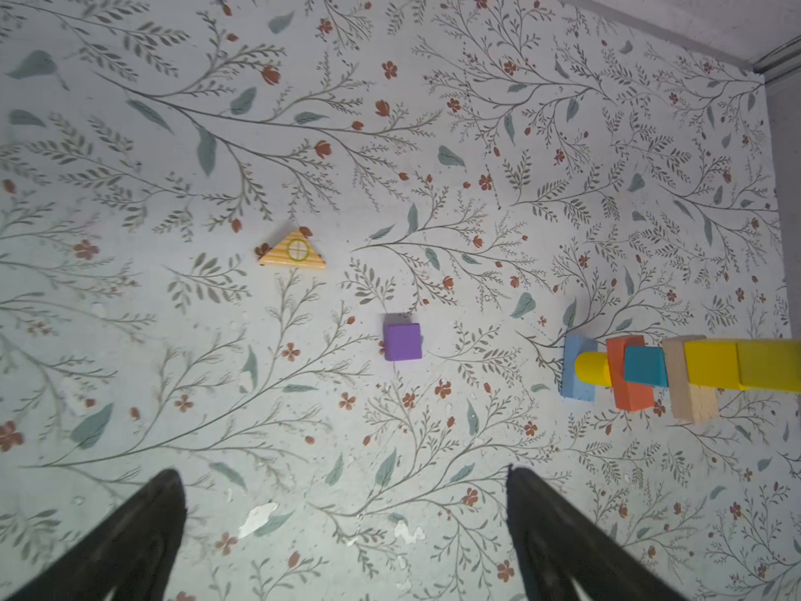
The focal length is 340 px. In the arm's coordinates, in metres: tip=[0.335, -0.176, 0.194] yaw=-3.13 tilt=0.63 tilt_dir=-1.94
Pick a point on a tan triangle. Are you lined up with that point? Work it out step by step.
Tan triangle: at (293, 252)
Where the gripper would land if lowered vertically: (284, 388)
Offset right in the image ≈ 0.004 m
Offset up in the image ≈ 0.104 m
Image right, in the arm's axes = (cos(yaw), sin(yaw)) = (cos(-3.13), sin(-3.13)) = (-1.000, -0.012)
Image up, in the arm's axes = (-sin(yaw), cos(yaw)) = (0.012, -1.000)
Move = offset right × image right + offset up × image up = 0.004 × (-1.000, -0.012) + 0.104 × (0.012, -1.000) = (-0.003, -0.104) m
Goal = tip + move = (0.335, -0.176) + (-0.003, -0.104) = (0.332, -0.280) m
Distance to move = √((-0.003)² + (-0.104)²) = 0.104 m
Lined up (within 0.02 m)? 0.104 ≥ 0.02, so no
